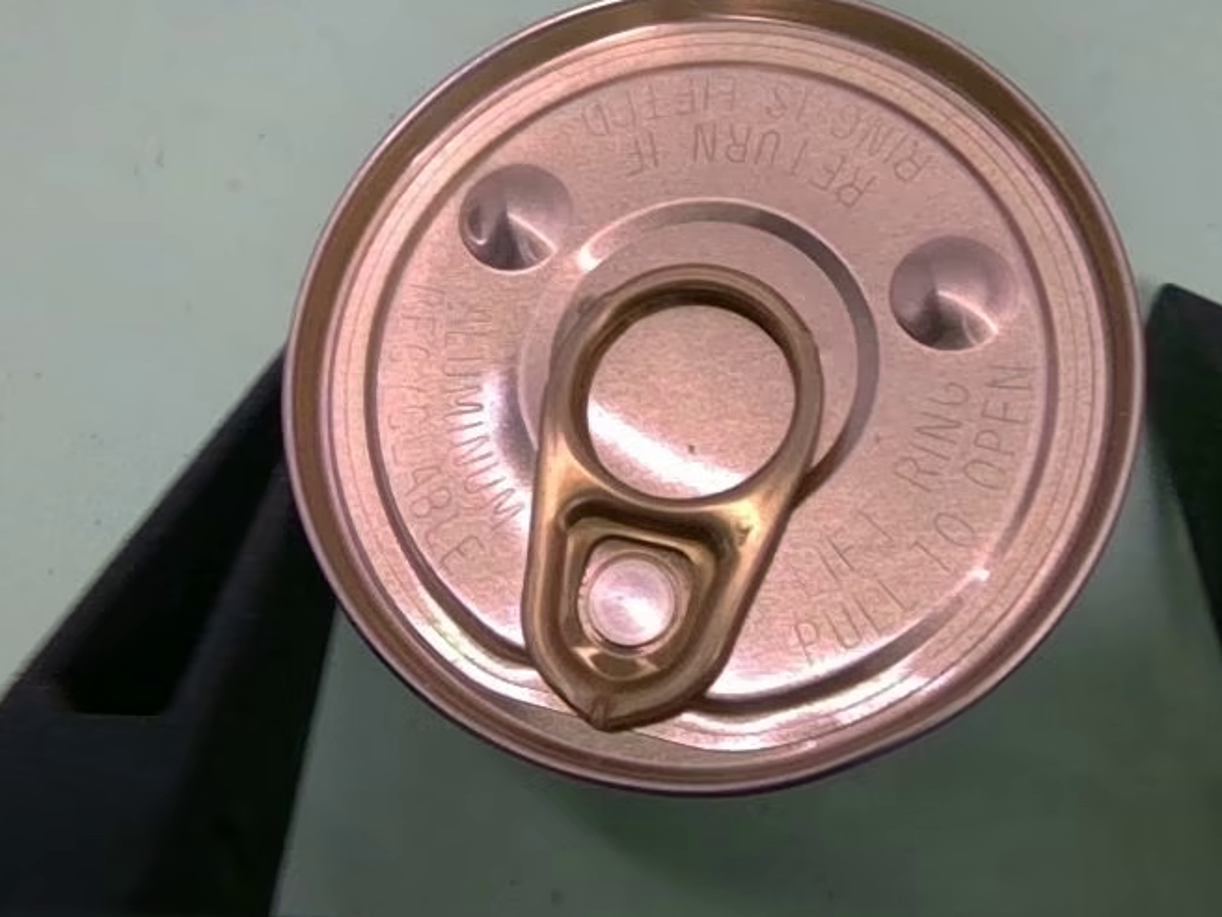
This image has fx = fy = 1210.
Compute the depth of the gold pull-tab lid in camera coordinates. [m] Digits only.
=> 0.08
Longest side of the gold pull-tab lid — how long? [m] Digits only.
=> 0.03
